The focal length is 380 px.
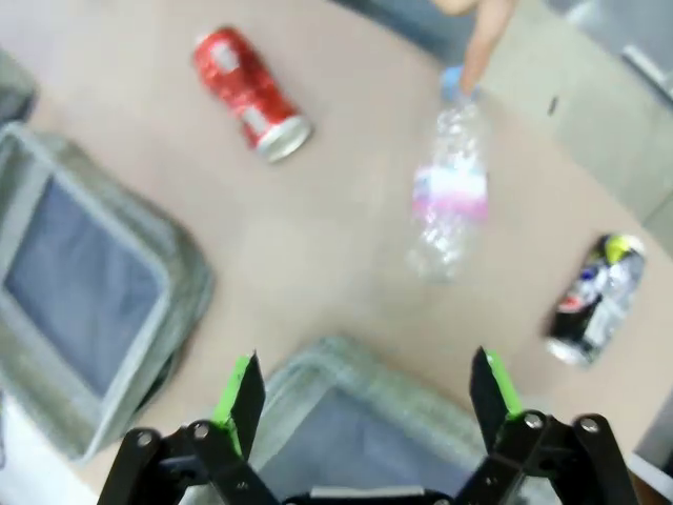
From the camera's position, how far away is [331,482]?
306 mm

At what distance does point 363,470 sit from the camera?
30.5 centimetres

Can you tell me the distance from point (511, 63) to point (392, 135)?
117.7 cm

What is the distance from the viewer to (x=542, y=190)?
0.306 m

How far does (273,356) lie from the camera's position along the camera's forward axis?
322mm

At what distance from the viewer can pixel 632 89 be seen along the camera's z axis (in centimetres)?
110.3

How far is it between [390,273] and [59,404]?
0.365m

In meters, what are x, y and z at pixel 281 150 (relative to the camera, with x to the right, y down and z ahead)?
(-0.044, -0.092, 0.310)

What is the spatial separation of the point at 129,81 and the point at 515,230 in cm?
41.4

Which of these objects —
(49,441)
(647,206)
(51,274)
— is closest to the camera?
(49,441)

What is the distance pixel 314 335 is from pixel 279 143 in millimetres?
159

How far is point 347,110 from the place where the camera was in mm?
323

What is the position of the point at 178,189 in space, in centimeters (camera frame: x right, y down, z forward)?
(-14.5, -6.6, 33.5)

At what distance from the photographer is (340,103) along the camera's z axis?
32.4 cm

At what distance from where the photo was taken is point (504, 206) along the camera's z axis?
309 mm

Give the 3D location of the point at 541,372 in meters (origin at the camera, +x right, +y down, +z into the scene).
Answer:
(0.184, 0.099, 0.301)

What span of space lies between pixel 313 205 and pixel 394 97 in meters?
0.121

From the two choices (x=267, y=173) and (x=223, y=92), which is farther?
(x=267, y=173)

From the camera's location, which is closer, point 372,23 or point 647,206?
point 372,23

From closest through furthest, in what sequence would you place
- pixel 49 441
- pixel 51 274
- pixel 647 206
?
pixel 49 441 → pixel 51 274 → pixel 647 206

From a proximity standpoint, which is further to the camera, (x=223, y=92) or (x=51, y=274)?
(x=51, y=274)

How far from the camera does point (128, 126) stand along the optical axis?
0.343 meters

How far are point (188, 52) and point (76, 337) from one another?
32.0 centimetres
